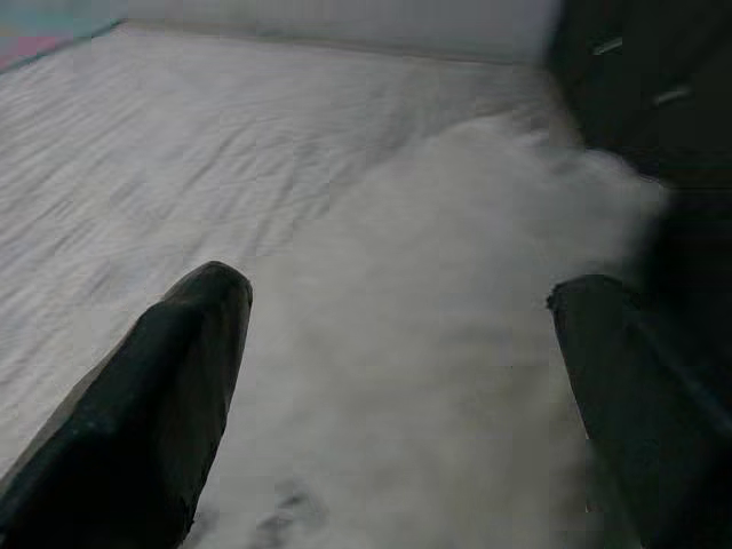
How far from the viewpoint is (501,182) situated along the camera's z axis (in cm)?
44.6

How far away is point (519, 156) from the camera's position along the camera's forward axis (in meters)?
0.495

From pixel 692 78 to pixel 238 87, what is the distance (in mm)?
807

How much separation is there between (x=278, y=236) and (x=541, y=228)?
0.348m

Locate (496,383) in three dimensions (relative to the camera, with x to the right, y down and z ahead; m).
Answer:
(0.080, 0.069, 0.287)

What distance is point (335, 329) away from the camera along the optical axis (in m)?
0.312

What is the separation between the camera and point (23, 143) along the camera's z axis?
0.773 meters

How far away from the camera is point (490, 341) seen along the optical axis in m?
0.307

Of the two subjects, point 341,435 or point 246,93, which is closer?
point 341,435

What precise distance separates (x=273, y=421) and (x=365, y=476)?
6.4 cm

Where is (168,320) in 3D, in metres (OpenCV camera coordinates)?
(-0.030, 0.007, 0.070)

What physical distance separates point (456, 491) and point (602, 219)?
290 millimetres

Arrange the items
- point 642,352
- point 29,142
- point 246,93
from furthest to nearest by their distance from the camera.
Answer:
point 246,93 > point 29,142 > point 642,352

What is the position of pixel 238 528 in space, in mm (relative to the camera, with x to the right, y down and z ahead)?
(-71, 142, 258)

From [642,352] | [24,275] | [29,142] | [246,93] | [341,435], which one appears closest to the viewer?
[642,352]

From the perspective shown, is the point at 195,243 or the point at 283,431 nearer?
the point at 283,431

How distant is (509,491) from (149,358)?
0.239m

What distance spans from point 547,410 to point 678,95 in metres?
0.493

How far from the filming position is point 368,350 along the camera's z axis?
11.78 inches

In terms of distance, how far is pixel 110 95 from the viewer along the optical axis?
3.054 ft

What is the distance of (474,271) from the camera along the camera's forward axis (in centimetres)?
34.9

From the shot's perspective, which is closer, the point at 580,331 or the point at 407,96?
the point at 580,331

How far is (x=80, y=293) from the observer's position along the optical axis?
52.3 cm
